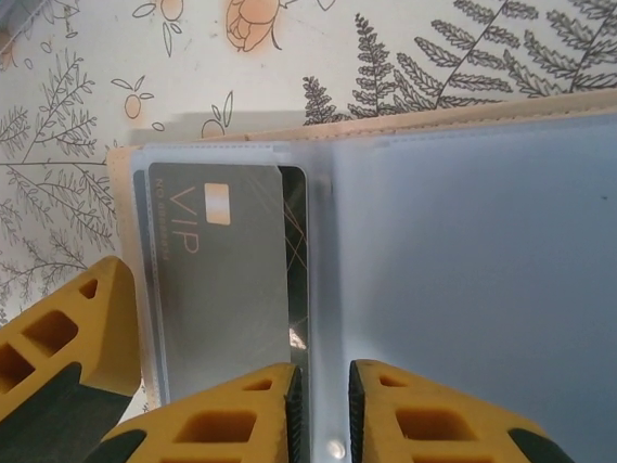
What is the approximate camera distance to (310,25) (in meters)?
0.106

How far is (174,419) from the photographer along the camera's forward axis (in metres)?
0.068

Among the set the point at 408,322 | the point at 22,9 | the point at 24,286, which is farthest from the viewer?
the point at 24,286

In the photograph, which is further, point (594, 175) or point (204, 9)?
point (204, 9)

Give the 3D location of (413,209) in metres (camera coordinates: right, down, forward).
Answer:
(0.023, -0.005, 0.093)

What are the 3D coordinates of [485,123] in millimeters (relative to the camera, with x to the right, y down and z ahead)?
(36, -22, 85)

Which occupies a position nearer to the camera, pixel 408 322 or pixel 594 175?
pixel 594 175

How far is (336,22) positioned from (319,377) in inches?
3.58

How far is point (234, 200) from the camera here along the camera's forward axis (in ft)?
0.368

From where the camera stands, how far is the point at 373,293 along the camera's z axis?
0.102 metres

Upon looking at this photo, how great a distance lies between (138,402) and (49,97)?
0.131 meters

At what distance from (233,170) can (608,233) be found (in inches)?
3.30

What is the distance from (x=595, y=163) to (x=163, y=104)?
12.3cm

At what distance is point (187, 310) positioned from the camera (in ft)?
0.428

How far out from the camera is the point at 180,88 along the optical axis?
0.135 m

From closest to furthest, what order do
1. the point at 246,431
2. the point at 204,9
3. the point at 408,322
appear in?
the point at 246,431
the point at 408,322
the point at 204,9

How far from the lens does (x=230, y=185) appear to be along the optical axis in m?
0.113

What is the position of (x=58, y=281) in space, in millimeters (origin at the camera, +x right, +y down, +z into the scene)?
(-114, 23, 198)

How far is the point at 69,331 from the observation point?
0.393 feet

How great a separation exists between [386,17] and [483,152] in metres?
0.038

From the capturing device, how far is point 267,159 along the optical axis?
0.107m
